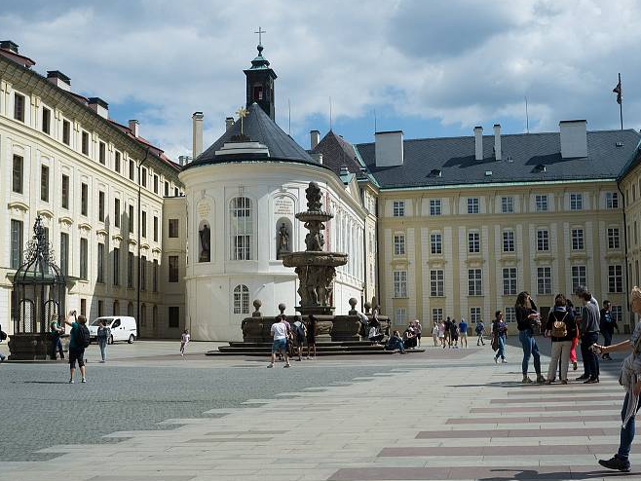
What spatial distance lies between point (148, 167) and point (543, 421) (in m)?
61.9

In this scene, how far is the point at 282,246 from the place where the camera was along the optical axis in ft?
194

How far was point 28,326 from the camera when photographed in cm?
4098

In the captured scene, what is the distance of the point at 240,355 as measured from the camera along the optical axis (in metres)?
34.1

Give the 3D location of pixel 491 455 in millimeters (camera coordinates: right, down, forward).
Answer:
(1679, 2109, 8859)

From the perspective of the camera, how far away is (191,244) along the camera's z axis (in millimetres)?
61350

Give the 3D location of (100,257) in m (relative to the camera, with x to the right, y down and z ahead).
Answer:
(-14.50, 1.13, 60.22)

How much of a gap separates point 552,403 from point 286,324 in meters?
15.4

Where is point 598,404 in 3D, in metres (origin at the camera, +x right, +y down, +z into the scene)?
(4.08, 2.41, 13.21)

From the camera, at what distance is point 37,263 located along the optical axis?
3345 centimetres

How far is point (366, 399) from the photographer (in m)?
15.3

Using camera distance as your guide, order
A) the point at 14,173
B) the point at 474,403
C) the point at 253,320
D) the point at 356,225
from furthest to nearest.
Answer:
the point at 356,225 → the point at 14,173 → the point at 253,320 → the point at 474,403

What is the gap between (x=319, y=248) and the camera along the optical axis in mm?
35318

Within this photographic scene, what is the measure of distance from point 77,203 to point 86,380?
3624cm

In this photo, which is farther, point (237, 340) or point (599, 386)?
point (237, 340)

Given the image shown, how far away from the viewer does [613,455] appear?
8.57 metres

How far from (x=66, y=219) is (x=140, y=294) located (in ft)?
44.3

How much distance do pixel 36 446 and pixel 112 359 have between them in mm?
24343

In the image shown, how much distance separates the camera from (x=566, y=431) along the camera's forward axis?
10354 mm

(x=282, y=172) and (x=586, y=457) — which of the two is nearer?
(x=586, y=457)

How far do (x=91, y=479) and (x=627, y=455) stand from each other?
15.3 ft

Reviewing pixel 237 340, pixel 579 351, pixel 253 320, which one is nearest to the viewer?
pixel 579 351

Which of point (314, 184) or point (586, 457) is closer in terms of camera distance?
point (586, 457)
